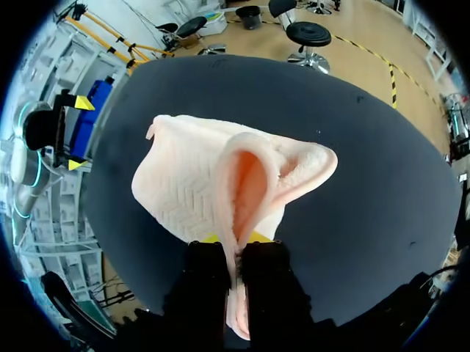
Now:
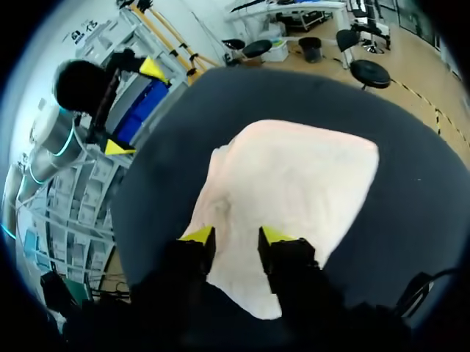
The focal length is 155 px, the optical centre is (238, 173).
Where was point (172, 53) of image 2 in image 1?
[109, 50]
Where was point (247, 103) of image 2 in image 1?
[165, 93]
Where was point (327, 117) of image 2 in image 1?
[222, 92]
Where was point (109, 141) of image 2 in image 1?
[70, 161]
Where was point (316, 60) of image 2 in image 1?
[255, 26]
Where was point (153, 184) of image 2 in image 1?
[112, 179]
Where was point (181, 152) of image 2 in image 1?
[125, 147]
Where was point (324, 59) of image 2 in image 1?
[264, 24]
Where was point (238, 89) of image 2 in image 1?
[159, 81]
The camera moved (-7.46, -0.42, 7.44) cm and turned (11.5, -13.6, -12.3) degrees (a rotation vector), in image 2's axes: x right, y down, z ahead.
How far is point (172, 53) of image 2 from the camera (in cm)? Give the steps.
In image 1: (109, 50)
Lens distortion: too large to triangulate
Depth by eye ≈ 112.0 cm
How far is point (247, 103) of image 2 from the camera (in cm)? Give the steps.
In image 1: (165, 93)
Lens distortion: too large to triangulate
Depth by eye ≈ 29.1 cm
